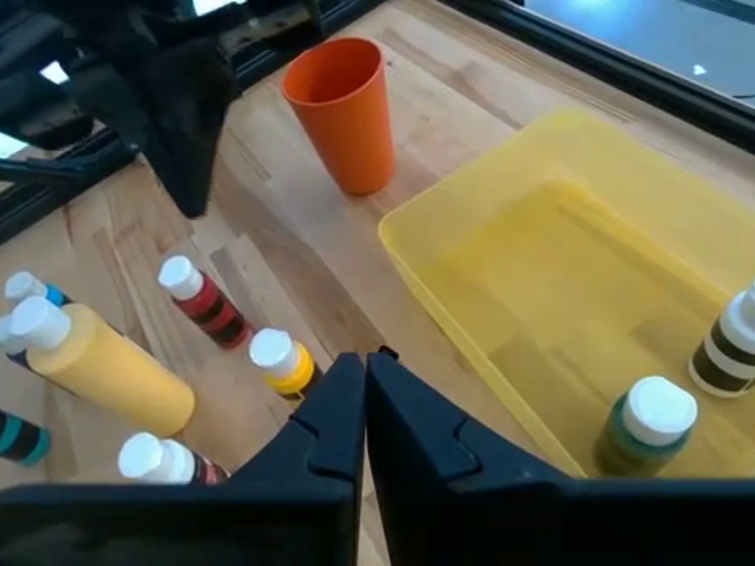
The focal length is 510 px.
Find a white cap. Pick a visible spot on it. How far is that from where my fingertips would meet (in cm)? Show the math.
Where the fingertips would meet: at (371, 371), depth ≈ 10.9 cm
White cap: at (659, 409), depth ≈ 23.0 cm
Forward = object depth - fingertip depth = 23.0 - 10.9 = 12.1 cm
Right of the fingertips ≈ 14.3 cm
Down from the fingertips ≈ 3.8 cm
Total distance = √(forward² + right² + down²) = √(12.1² + 14.3² + 3.8²) = 19.1 cm
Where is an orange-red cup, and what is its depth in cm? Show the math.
Location: (334, 79)
Edge pixels: (329, 41), (344, 191)
Size in pixels = √((344 - 329)² + (191 - 41)²) = 151 px
Actual size ≈ 13.1 cm
Depth = focal length × actual size / size in pixels = 510 × 13.1 / 151 = 44.2 cm
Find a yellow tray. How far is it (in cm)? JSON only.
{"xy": [574, 252], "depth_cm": 39.6}
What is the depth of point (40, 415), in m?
0.467
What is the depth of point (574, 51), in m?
0.498
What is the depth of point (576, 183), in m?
0.422
